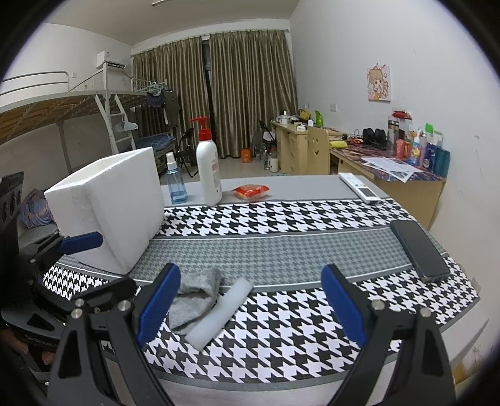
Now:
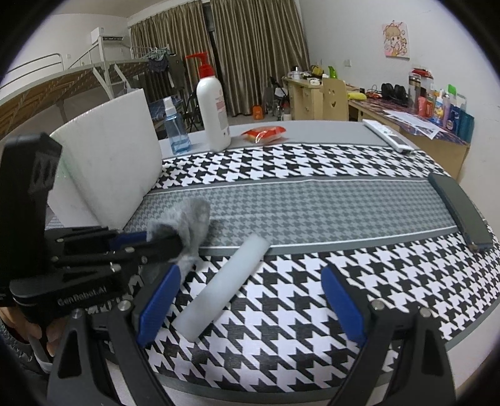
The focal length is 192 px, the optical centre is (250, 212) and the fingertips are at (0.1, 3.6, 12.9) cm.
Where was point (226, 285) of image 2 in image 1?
[223, 312]
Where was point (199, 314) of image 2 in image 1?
[204, 330]
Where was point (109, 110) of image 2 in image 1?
[125, 165]
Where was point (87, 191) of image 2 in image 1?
[109, 234]
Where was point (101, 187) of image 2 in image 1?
[119, 231]
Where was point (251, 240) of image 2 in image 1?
[239, 282]
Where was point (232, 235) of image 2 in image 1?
[224, 278]
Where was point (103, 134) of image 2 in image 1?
[121, 187]
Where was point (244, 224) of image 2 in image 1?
[233, 270]
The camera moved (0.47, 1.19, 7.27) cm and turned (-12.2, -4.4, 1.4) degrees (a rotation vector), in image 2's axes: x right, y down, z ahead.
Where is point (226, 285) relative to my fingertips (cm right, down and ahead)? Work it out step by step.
Match in image 1: (223, 312)
Lens distortion: too large to triangulate
Estimated depth: about 13.7 cm
Right of the camera: about -1.8 cm
Down from the camera: about 5.5 cm
Offset = (right, down, depth) - fingertips = (-1.8, 5.5, 13.7) - (0.1, 3.6, 12.9) = (-1.9, 1.9, 0.8) cm
Between the fingers? no
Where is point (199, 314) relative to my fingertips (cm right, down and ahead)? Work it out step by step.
Match in image 1: (204, 330)
Lens distortion: too large to triangulate
Estimated depth: about 12.0 cm
Right of the camera: about -3.6 cm
Down from the camera: about 7.2 cm
Offset = (right, down, depth) - fingertips = (-3.6, 7.2, 12.0) - (0.1, 3.6, 12.9) = (-3.7, 3.6, -0.9) cm
Between the fingers? no
